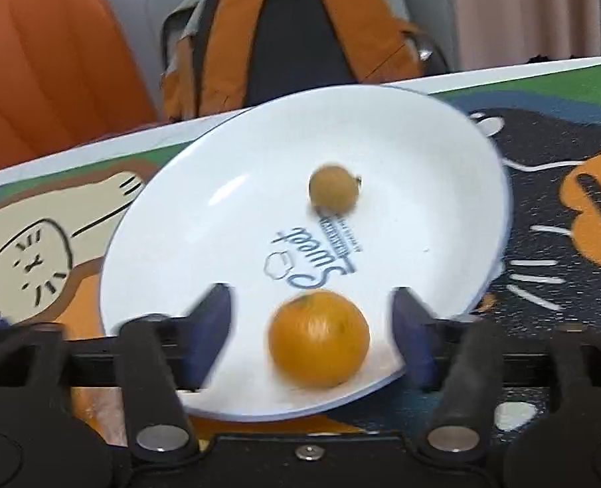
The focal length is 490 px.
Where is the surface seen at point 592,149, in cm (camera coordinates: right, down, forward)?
(16.4, -4.8, 23.9)

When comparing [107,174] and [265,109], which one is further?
[107,174]

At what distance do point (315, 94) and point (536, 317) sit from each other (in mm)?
182

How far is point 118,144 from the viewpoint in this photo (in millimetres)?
432

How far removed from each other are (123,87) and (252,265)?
790 mm

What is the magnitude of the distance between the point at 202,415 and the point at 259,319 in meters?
0.069

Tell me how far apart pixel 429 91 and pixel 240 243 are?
0.553ft

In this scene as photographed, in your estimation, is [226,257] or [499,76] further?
[499,76]

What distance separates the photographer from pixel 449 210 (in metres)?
0.226

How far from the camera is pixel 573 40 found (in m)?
1.268

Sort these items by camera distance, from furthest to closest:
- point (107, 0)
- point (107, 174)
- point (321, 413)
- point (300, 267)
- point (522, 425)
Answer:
point (107, 0), point (107, 174), point (300, 267), point (321, 413), point (522, 425)

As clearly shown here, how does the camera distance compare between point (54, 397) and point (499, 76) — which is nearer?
point (54, 397)

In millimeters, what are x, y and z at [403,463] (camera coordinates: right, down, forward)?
(13, 28, 58)

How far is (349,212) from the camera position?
0.864 feet

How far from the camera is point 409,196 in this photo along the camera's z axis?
251 mm

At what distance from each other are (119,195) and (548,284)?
308 mm

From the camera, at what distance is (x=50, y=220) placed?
15.10 inches

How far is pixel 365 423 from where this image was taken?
19.3cm

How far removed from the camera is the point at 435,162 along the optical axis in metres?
0.242

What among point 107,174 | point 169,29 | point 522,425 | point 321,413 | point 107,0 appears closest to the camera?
point 522,425

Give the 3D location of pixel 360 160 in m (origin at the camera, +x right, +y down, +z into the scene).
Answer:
(0.034, -0.047, 0.276)

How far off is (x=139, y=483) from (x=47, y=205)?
16.16 inches

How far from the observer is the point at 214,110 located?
1.890 feet
